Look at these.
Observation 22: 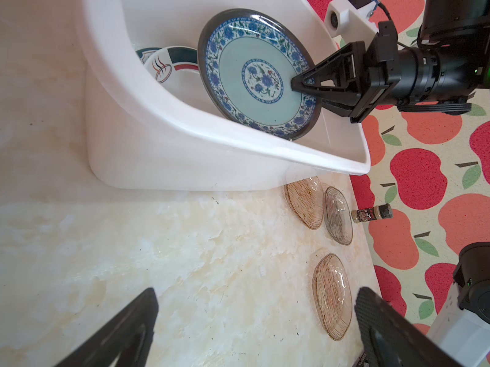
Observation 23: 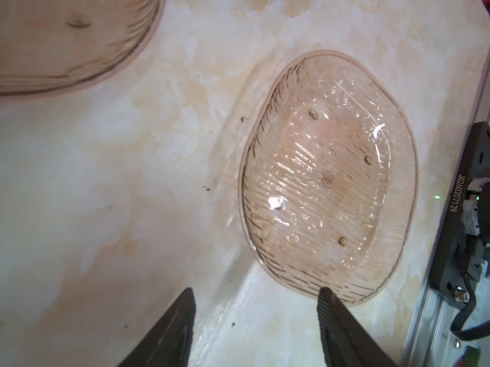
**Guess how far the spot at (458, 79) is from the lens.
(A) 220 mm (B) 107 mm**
(A) 220 mm

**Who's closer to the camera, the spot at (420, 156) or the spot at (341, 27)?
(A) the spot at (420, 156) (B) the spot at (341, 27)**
(B) the spot at (341, 27)

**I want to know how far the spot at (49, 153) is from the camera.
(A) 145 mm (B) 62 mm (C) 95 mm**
(C) 95 mm

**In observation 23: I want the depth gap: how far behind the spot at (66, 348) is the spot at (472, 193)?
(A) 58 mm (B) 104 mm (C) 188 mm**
(B) 104 mm

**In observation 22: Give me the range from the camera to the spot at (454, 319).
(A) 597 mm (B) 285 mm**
(B) 285 mm

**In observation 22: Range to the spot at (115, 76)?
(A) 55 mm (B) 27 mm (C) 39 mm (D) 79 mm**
(D) 79 mm

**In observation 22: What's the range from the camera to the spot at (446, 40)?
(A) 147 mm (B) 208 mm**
(B) 208 mm

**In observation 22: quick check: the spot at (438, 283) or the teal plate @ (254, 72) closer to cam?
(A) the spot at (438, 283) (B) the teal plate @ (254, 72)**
(B) the teal plate @ (254, 72)

